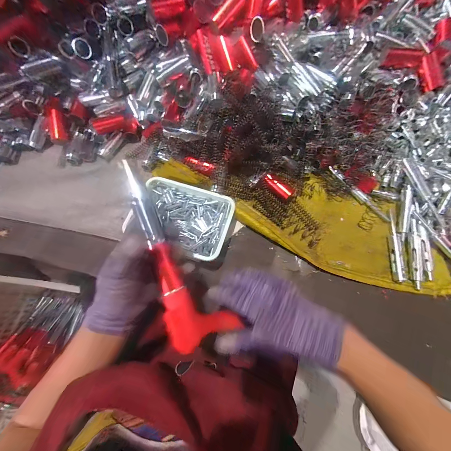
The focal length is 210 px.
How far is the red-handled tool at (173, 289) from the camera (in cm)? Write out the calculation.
Opposite edges: (122, 159), (244, 327)
Real size across the line of sight ~ 26.6 cm
Size in the image = sqrt((244 - 122)**2 + (327 - 159)**2) = 208 px
Distance from the camera = focal length * real size / size in the image = 210 * 26.6 / 208 = 26.9 cm
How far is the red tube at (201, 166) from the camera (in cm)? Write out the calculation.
Opposite edges: (183, 160), (214, 171)
Real size across the line of sight ~ 6.2 cm
Size in the image = sqrt((214 - 183)**2 + (171 - 160)**2) = 33 px
Distance from the camera = focal length * real size / size in the image = 210 * 6.2 / 33 = 39.5 cm
